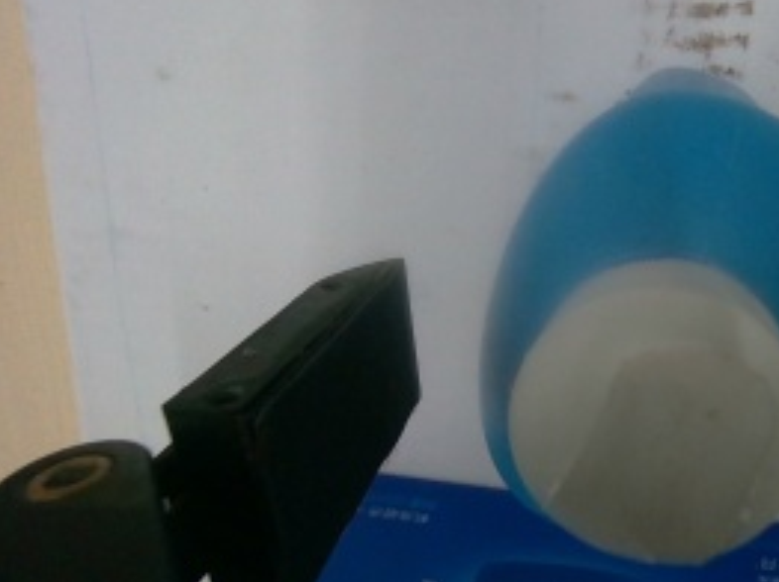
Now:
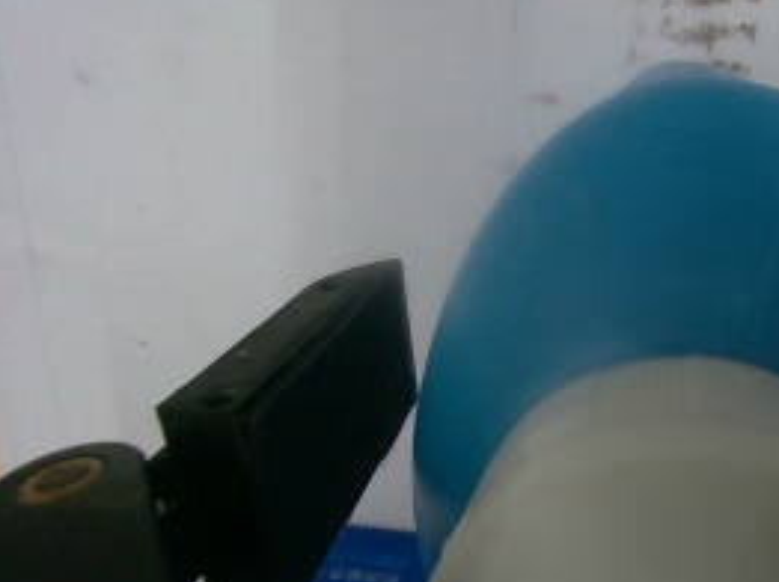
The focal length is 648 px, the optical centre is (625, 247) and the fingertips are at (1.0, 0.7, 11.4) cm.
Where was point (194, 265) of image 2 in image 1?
[253, 240]
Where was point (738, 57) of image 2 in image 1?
[733, 63]
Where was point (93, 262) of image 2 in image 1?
[165, 236]
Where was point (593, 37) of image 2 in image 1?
[606, 44]
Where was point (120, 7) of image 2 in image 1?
[194, 12]
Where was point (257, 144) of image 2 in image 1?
[308, 133]
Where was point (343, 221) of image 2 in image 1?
[384, 204]
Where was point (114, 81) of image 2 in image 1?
[189, 77]
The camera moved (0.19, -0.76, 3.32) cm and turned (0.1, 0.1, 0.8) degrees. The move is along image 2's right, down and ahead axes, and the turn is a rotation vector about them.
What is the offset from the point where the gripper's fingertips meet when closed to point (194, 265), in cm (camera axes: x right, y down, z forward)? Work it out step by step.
In image 1: (253, 240)
Lens distortion: small
Corrected for the turn = (253, 240) rotated by (-0.1, -0.1, -0.8) degrees = (251, 246)
Parallax in x = 251 - 194 = 57 px
Pixels from centre = 251 - 625 = -374 px
Depth = (focal length * move right - pixels from centre * move ahead) / parallax = (648 * 0.19 - (-374) * 3.32) / 57 = (123.12 - (-1241.68)) / 57 = 1364.8 / 57 = 23.9 cm
Right of the camera: about -16.1 cm
Down from the camera: about 0.7 cm
Offset = (right, down, depth) - fingertips = (-16.1, 0.7, 23.9) - (1.0, 0.7, 11.4) = (-17.1, 0.0, 12.5) cm
Between the fingers? no
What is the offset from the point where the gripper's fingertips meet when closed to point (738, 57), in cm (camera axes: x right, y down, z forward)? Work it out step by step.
In image 1: (733, 63)
Lens distortion: small
Corrected for the turn = (733, 63) rotated by (-0.1, -0.1, -0.8) degrees = (729, 63)
Parallax in x = 729 - 738 = -9 px, too small to triangulate
Depth by eye: about 22.7 cm
Right of the camera = (x - centre x) * depth / focal length = (738 - 625) * 22.7 / 648 = 4.0 cm
Down from the camera = (y - centre y) * depth / focal length = (57 - 247) * 22.7 / 648 = -6.7 cm
Offset = (right, down, depth) - fingertips = (4.0, -6.7, 22.7) - (1.0, 0.7, 11.4) = (3.0, -7.4, 11.3) cm
Between the fingers? no
